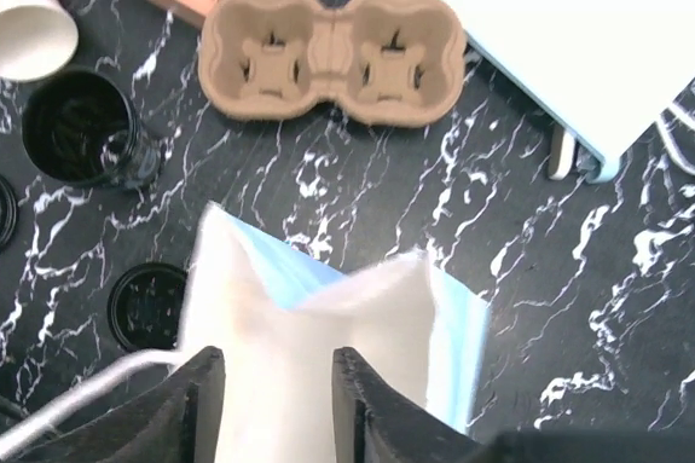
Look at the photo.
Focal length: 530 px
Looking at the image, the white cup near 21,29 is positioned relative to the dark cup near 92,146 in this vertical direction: up.
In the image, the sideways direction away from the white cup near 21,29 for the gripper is right.
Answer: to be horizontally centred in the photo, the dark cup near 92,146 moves right.
